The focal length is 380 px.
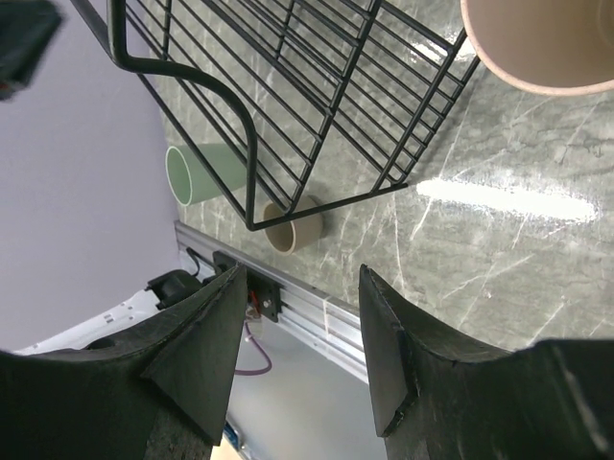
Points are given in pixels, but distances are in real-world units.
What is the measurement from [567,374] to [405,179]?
327 millimetres

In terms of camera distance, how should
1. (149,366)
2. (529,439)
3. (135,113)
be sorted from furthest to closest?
(135,113) > (149,366) > (529,439)

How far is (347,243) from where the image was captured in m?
0.43

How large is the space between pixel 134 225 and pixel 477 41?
78.0 centimetres

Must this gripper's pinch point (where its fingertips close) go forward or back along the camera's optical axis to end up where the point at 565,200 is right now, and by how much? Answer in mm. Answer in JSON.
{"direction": "forward", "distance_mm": 103}

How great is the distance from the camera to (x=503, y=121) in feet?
0.88

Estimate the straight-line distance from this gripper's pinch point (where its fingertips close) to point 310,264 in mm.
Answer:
350

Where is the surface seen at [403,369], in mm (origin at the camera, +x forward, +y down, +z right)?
(70, 26, 17)

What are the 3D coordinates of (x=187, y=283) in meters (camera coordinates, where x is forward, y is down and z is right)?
(0.566, 0.083, -0.190)

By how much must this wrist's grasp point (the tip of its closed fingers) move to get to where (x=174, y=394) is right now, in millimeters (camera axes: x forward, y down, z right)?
(-75, 15, -23)

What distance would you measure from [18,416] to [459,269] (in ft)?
1.08

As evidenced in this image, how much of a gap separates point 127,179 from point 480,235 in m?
0.69

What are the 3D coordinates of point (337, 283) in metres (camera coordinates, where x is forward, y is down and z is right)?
(0.463, 0.067, 0.028)

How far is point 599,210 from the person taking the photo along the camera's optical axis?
239mm

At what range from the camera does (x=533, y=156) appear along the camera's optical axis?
0.26m

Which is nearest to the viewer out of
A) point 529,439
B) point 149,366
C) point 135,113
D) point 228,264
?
point 529,439

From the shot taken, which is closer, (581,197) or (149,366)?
(149,366)

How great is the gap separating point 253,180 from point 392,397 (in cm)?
14.5

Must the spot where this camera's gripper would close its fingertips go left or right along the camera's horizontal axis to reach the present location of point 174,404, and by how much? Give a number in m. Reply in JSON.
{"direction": "left", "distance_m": 0.023}

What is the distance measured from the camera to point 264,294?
0.59m

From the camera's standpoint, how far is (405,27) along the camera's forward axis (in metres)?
0.31

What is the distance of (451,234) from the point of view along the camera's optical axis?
32.5 centimetres

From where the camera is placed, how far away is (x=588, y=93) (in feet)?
0.41

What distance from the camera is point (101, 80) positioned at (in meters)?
0.69

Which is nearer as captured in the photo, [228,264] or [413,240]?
[413,240]

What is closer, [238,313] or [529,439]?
[529,439]

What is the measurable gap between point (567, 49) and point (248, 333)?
625 mm
